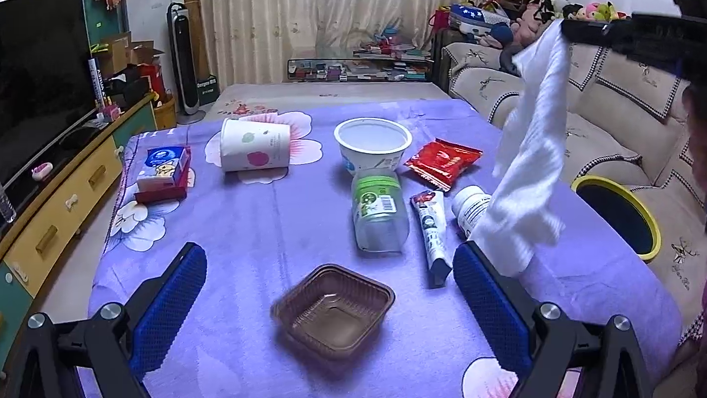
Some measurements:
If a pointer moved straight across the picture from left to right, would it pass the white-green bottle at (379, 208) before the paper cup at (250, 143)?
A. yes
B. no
B
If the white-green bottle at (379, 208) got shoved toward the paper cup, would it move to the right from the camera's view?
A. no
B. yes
A
